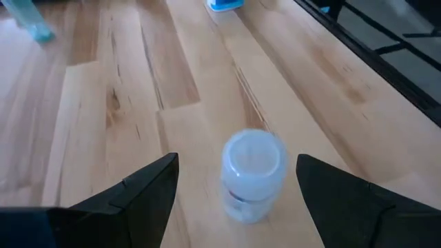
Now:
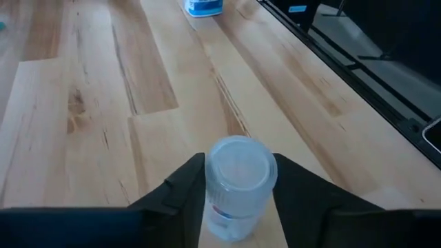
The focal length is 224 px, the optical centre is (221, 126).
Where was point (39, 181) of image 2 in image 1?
[86, 168]
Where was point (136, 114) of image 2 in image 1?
[163, 108]
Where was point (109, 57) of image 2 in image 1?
[139, 57]
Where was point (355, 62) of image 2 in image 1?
[399, 41]
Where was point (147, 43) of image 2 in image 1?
[172, 41]
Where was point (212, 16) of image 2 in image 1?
[233, 10]
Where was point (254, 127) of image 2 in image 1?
[272, 118]
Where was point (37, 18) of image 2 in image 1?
[79, 26]
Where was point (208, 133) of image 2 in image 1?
[228, 125]
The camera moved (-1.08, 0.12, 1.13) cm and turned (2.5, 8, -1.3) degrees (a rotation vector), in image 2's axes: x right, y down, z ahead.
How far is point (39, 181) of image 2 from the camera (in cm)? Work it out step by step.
In image 1: (86, 168)
Lens distortion: small
Corrected for the turn = (86, 168) rotated by (-2.5, -8, 1.3) degrees = (36, 179)
Parallax in x = 36 - 39 = -3 px, too small to triangulate
Depth ~ 14.3 cm
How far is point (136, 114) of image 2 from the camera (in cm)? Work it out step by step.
In image 1: (163, 108)
Lens distortion: small
Corrected for the turn = (163, 108) rotated by (-2.5, -8, 1.3) degrees = (129, 115)
Parallax in x = 129 - 136 = -7 px, too small to triangulate
Depth ~ 18.8 cm
